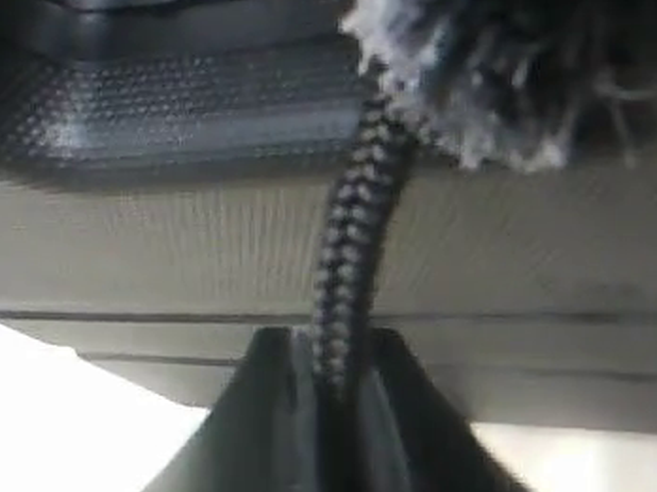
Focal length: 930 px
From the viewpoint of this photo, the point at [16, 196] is 0.164 m away.
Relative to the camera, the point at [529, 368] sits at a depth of 0.232 m.
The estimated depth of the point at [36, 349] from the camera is 0.408 m.
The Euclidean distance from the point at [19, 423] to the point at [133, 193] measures 0.275 m.
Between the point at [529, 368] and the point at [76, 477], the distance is 0.215 m.
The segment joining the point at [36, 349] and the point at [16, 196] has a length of 0.260 m.
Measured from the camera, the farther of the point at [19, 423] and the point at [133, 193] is the point at [19, 423].
